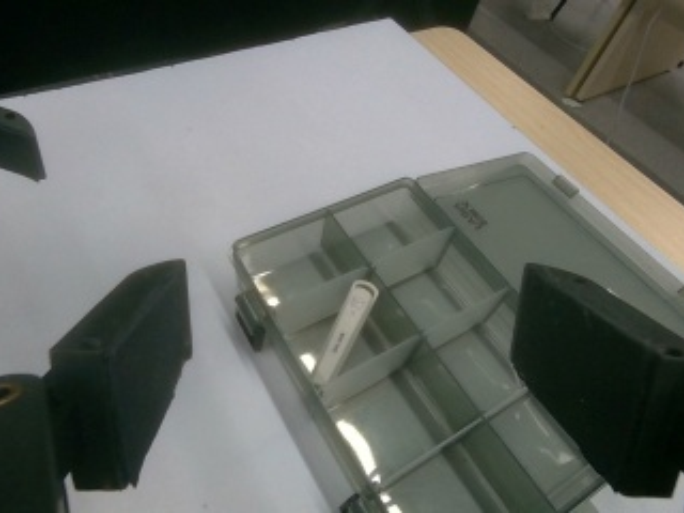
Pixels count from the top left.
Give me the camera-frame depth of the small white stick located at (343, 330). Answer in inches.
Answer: Roughly 9.9 inches
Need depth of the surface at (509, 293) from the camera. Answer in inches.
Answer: Roughly 10.7 inches
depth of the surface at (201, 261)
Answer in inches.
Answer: Roughly 11.7 inches
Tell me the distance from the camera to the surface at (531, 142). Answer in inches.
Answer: Roughly 16.6 inches
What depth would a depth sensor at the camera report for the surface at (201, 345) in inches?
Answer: Roughly 10.4 inches
